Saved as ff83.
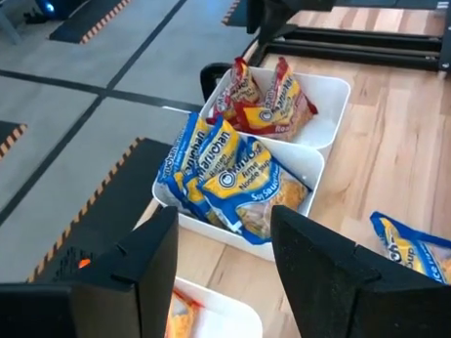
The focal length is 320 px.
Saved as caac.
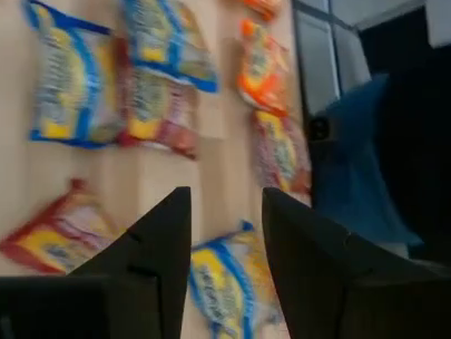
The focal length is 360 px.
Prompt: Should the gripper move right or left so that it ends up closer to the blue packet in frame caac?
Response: left

